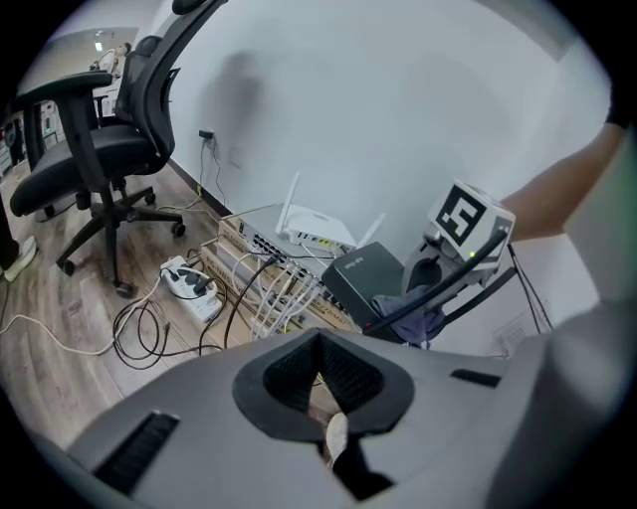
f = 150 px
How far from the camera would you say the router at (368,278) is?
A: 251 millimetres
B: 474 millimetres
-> A: 251 millimetres
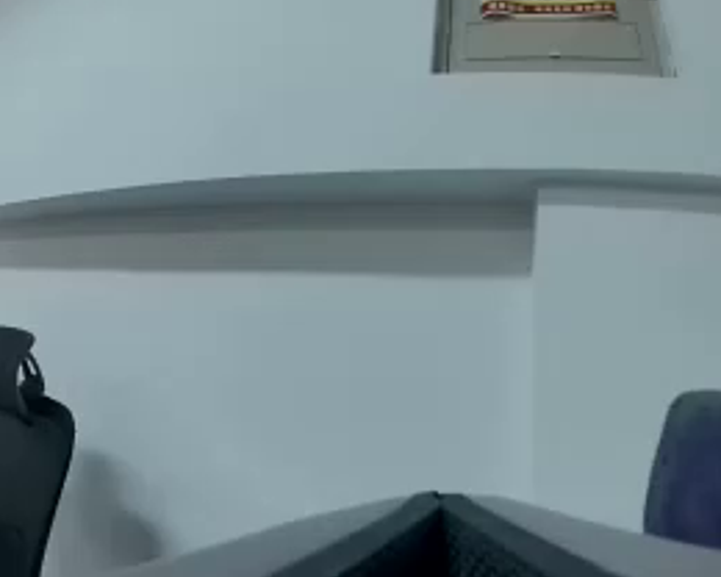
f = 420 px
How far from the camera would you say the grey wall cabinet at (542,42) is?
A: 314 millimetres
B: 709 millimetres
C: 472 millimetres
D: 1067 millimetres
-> B: 709 millimetres
